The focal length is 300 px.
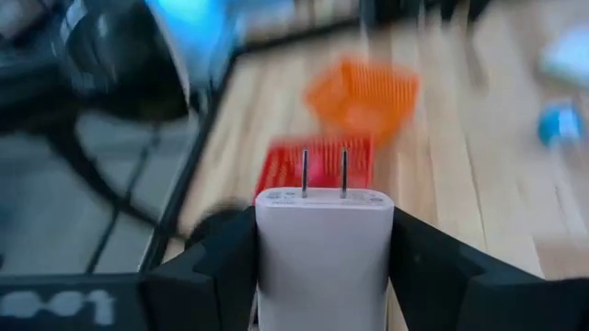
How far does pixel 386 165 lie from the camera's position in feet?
1.382

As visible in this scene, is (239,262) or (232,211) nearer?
(239,262)

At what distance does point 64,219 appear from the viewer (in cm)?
208.5

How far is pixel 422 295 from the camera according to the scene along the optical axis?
3.07 inches

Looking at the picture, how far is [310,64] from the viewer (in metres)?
0.625

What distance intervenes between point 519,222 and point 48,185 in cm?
310.5

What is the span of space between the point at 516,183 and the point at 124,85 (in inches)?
16.48

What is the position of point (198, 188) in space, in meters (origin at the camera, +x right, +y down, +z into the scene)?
(-0.176, 0.035, 0.533)

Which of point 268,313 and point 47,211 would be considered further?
point 47,211

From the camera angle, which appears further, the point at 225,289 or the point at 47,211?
the point at 47,211

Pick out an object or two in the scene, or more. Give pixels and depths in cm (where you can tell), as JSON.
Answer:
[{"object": "prongs", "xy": [343, 173]}, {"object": "white plug-in charger", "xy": [322, 253], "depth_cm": 8.6}]

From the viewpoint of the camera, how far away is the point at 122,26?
228 millimetres

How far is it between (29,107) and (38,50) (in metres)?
0.044

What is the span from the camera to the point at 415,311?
0.082 m

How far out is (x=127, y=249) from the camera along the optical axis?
1.734 meters

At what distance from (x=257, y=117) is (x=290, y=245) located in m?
0.521

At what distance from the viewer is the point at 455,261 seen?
6.6 centimetres

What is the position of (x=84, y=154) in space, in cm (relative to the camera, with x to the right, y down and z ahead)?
(-19.4, -1.3, 26.9)
